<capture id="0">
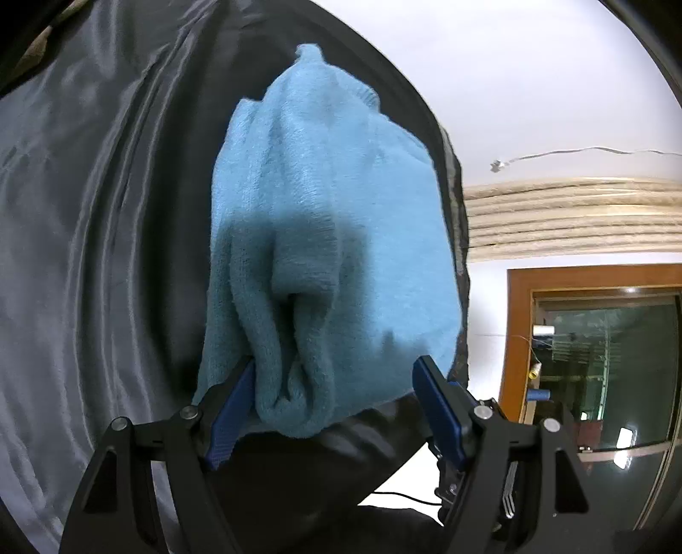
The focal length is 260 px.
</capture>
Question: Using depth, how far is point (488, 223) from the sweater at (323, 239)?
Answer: around 1.234 metres

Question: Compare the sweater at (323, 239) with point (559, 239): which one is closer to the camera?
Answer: the sweater at (323, 239)

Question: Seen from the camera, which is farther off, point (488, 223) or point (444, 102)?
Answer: point (488, 223)

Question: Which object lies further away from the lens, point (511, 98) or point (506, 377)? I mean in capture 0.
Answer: point (506, 377)

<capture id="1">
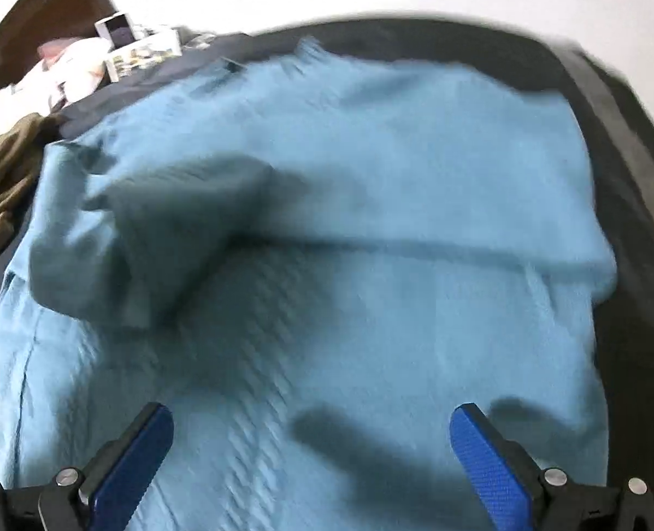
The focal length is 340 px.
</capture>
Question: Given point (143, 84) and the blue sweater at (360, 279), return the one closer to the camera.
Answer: the blue sweater at (360, 279)

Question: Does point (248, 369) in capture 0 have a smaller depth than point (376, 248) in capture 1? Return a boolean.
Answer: true

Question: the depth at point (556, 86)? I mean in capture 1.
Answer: around 0.230 metres

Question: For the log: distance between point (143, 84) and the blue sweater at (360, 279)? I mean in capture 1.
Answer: around 0.379 metres

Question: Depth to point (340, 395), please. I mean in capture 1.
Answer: around 0.142 metres

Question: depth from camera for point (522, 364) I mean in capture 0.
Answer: around 0.899 metres

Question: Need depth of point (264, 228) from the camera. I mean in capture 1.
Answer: around 0.187 metres

